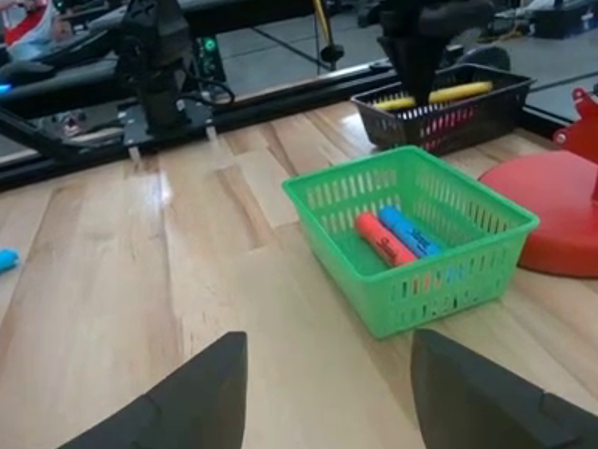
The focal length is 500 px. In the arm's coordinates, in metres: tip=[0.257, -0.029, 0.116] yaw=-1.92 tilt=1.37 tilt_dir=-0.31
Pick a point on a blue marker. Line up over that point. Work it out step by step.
Blue marker: pixel (394, 222)
Spot straight below the gripper: below the image
Gap right in the image ≈ 0.053 m
Gap up in the image ≈ 0.260 m
Image right, in the arm's axes = (cos(yaw), sin(yaw)) = (cos(-1.92), sin(-1.92)) = (-0.342, -0.940)
Image up, in the arm's axes = (-sin(yaw), cos(yaw)) = (0.940, -0.342)
Move = gap right × image right + gap up × image up = 0.053 × (-0.342, -0.940) + 0.260 × (0.940, -0.342) = (0.226, -0.139) m
Goal = tip + move = (0.257, -0.029) + (0.226, -0.139) = (0.483, -0.168) m
Distance to move = √(0.226² + (-0.139)²) = 0.265 m
Lined up to begin with (within 0.02 m)? 0.265 ≥ 0.02, so no
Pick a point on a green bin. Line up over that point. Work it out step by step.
Green bin: pixel (473, 222)
Spot straight below the gripper: below the image
Gap right in the image ≈ 0.099 m
Gap up in the image ≈ 0.218 m
Image right, in the arm's axes = (cos(yaw), sin(yaw)) = (cos(-1.92), sin(-1.92)) = (-0.342, -0.940)
Image up, in the arm's axes = (-sin(yaw), cos(yaw)) = (0.940, -0.342)
Move = gap right × image right + gap up × image up = 0.099 × (-0.342, -0.940) + 0.218 × (0.940, -0.342) = (0.171, -0.168) m
Goal = tip + move = (0.257, -0.029) + (0.171, -0.168) = (0.428, -0.197) m
Distance to move = √(0.171² + (-0.168)²) = 0.240 m
Lined up to begin with (within 0.02 m)? 0.240 ≥ 0.02, so no
